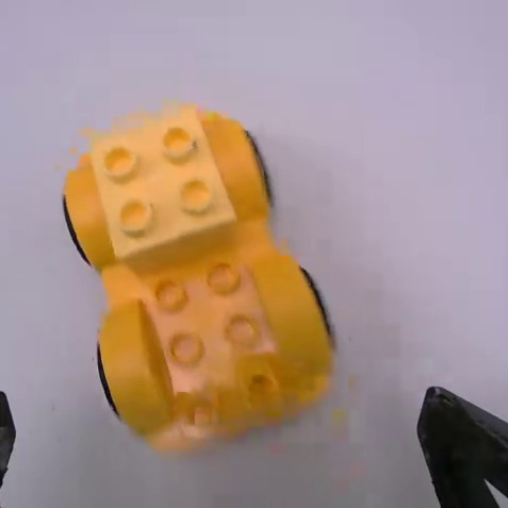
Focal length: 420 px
The lighter yellow block at (158, 184) left of the gripper? Answer: Yes.
my fingertips and the car at (208, 345), less than 4.9 centimeters apart? Answer: Yes.
How far forward along the gripper's pointing direction does the lighter yellow block at (158, 184) sit relative to the gripper's fingertips? (in centimetres) Round it. Just the number. Answer: 3
Seen from my wrist camera, is the lighter yellow block at (158, 184) above or below my line, and how far? (in centimetres) Round it. Answer: up: 4
